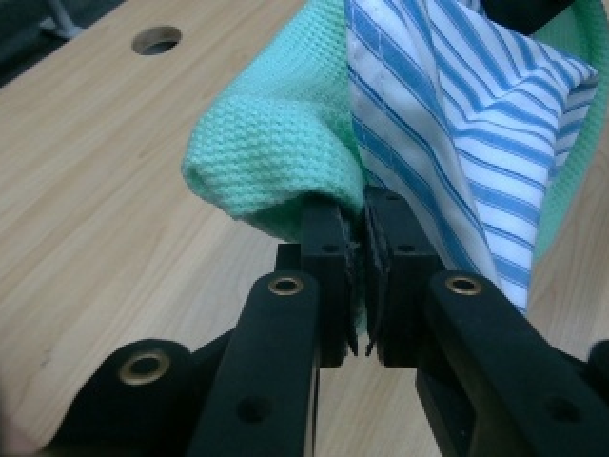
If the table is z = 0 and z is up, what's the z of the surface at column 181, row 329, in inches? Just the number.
0.0

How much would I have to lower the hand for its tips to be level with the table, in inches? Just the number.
5.3

